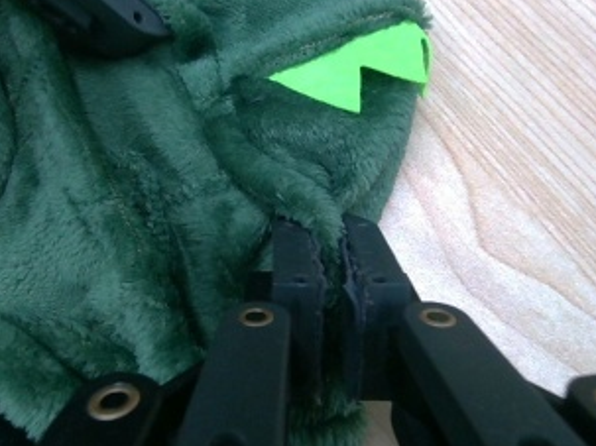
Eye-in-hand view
- I want to know how far the garment seen at x=87, y=201 is from the camera. [inches]
- 3.5 in
- Depth reading at pixel x=156, y=223 in inches?
- 3.6 in
- Measure pixel x=164, y=289 to the garment seen at x=87, y=201, straight line. [inches]
- 1.0 in
- Say how far pixel x=170, y=87 is from pixel x=120, y=376. [inches]
- 2.8 in
- From the camera, how far is pixel x=390, y=388 in inches?
- 3.0 in
- Estimate the camera's range to pixel x=164, y=289. [inches]
- 3.3 in
- Could you estimate how far pixel x=488, y=42 is from the camera in inches?
- 5.0 in
